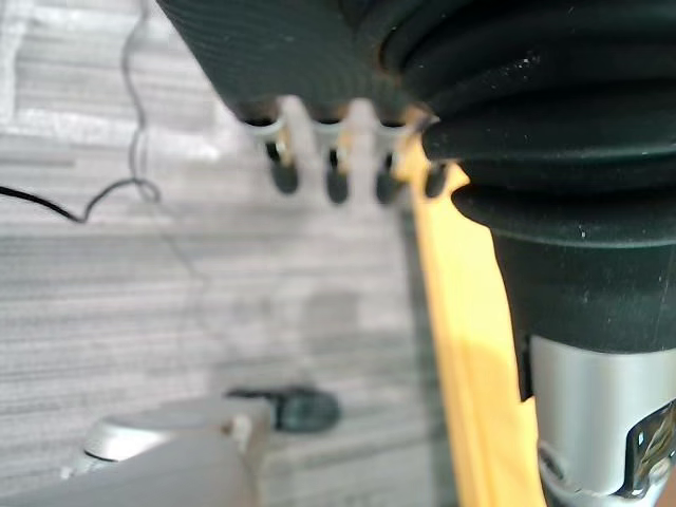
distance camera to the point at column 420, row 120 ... 11.1 centimetres
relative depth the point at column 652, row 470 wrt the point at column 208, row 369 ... -44.9 centimetres
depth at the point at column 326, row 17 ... 6.2 centimetres
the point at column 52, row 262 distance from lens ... 49.7 centimetres
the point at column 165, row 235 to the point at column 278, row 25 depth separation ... 49.3 centimetres
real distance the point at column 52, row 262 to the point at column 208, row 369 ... 29.2 centimetres
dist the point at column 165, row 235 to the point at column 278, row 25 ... 57.9 centimetres
